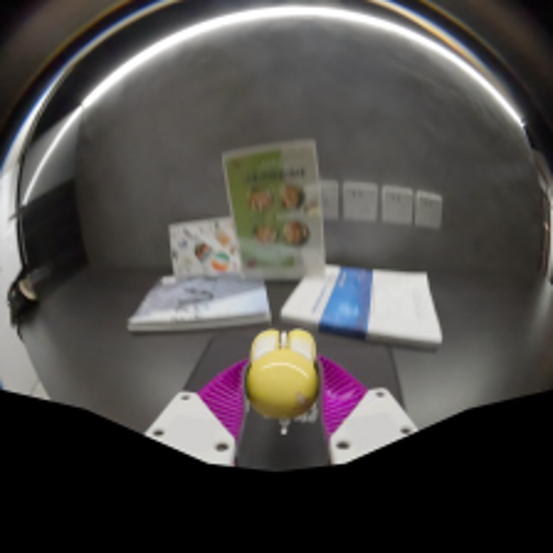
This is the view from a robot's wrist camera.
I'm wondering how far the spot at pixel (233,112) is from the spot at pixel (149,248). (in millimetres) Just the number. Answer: 521
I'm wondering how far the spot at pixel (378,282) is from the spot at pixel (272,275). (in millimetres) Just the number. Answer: 255
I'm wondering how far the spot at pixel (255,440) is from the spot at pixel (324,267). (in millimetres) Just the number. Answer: 400
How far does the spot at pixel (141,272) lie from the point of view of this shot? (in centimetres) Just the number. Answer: 64.1
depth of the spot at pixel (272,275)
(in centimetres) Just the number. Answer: 53.5
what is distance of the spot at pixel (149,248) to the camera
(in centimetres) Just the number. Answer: 66.0
